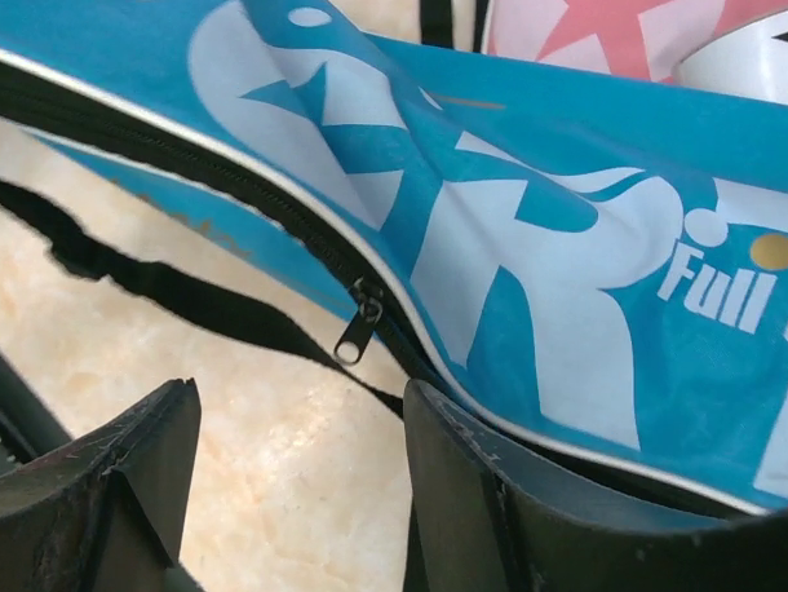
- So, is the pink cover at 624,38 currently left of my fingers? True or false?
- False
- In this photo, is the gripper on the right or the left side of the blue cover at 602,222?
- Left
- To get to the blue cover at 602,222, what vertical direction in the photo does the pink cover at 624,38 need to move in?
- Down
